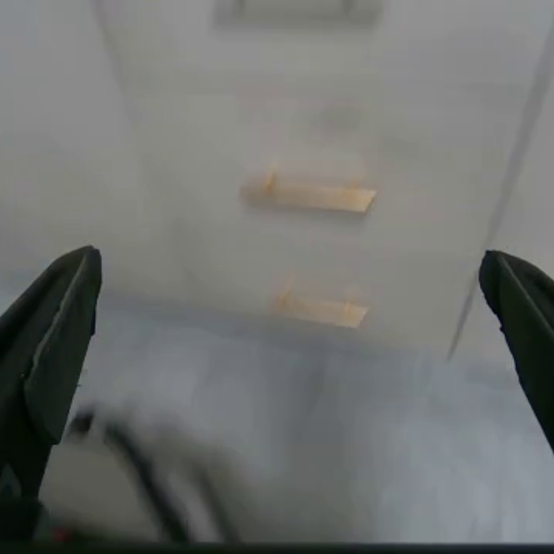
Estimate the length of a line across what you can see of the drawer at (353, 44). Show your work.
True size ~ 40.9 cm
Edges: (111, 44), (542, 44)
Size in the image = 542 - 111 = 431 px
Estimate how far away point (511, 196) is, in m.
0.539
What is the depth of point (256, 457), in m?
0.773
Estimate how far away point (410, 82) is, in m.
0.467
